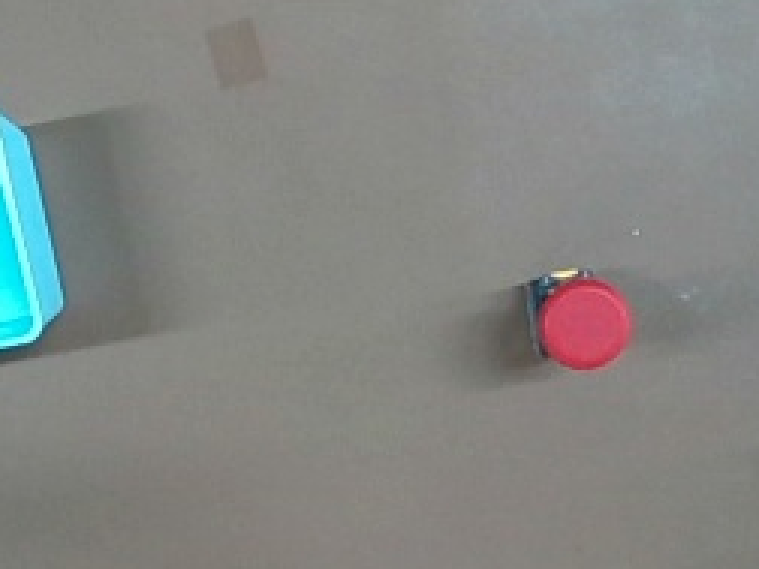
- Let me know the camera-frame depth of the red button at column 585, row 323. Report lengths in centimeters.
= 49.2
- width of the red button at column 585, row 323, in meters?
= 0.039
